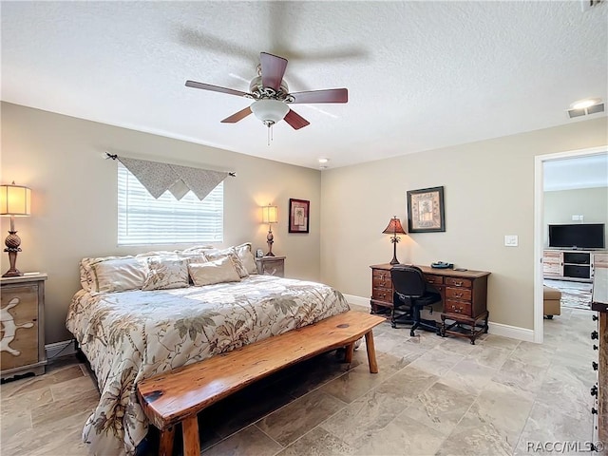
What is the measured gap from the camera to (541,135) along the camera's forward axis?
3535 millimetres

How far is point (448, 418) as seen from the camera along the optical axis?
212 cm

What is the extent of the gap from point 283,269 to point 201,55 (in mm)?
3281

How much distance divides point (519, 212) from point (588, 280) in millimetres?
6310

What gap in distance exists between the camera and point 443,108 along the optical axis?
302 cm

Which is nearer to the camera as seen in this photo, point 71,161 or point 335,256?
point 71,161

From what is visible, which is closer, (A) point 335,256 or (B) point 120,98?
(B) point 120,98

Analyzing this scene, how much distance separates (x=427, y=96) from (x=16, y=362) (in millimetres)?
4228

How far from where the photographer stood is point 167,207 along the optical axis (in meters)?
3.99

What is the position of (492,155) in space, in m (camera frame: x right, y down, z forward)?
(2.37, -0.91, 3.90)

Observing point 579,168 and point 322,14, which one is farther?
point 579,168

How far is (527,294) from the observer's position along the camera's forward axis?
3.63 meters

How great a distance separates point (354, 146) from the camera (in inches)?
172

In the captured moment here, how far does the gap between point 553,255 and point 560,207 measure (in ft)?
4.35

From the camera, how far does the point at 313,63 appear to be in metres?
2.22

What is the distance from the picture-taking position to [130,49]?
2.07 metres

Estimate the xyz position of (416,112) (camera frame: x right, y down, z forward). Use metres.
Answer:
(1.13, -1.16, 3.12)

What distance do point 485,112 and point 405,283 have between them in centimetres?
206

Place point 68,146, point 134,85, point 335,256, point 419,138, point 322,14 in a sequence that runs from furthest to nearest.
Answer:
point 335,256 → point 419,138 → point 68,146 → point 134,85 → point 322,14

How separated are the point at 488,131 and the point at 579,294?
198 inches

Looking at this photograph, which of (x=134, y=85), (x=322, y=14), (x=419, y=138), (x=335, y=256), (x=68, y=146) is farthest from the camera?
(x=335, y=256)

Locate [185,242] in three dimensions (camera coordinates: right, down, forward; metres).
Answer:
(-1.58, 0.20, 4.14)

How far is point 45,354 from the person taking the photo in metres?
2.78
